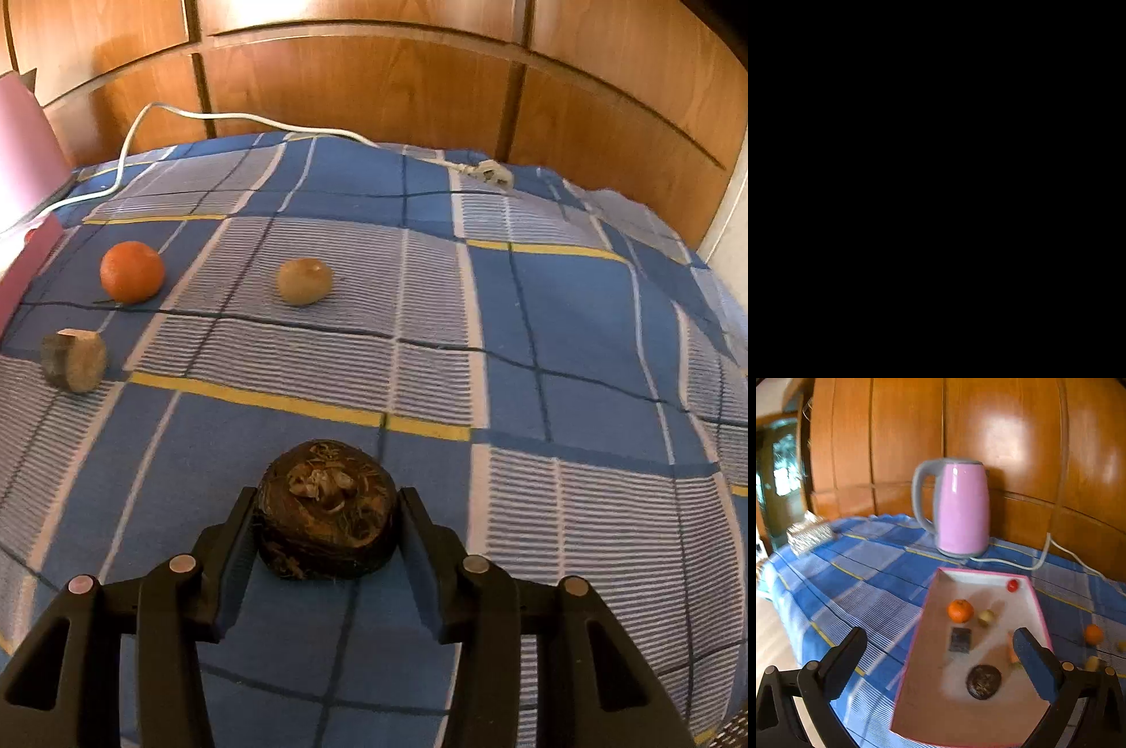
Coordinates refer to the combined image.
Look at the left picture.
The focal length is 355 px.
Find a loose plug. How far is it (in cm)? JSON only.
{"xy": [494, 172], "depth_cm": 24.9}
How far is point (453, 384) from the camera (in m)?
0.155
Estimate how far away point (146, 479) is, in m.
0.130
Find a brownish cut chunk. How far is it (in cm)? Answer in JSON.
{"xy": [74, 359], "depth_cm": 13.5}
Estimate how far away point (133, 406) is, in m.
0.150
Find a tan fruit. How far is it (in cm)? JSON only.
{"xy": [303, 280], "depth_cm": 17.1}
